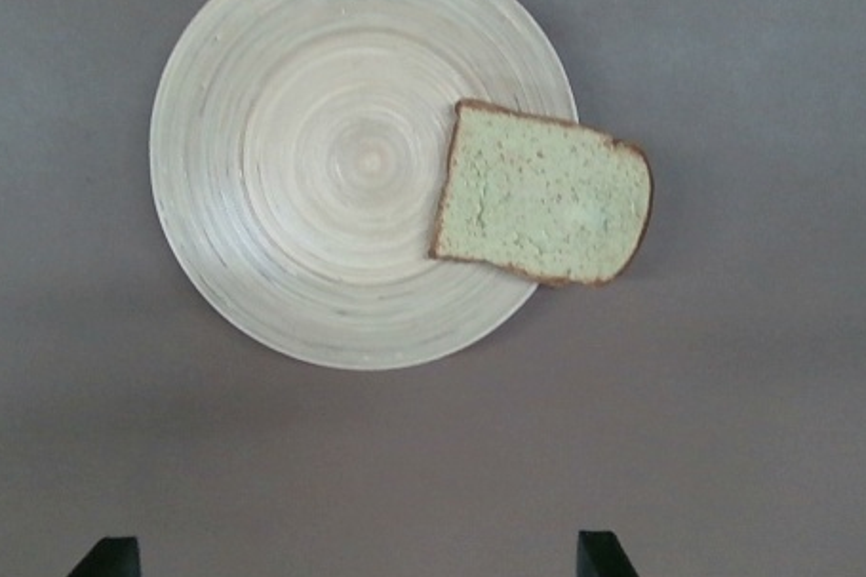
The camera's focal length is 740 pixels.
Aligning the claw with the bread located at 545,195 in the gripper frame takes 10.2 cm right and 8.3 cm up.
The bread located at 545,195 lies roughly 37.2 cm from the fingertips.
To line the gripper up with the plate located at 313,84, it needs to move 6.0 cm left.
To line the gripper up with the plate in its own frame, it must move 16.2 cm up.
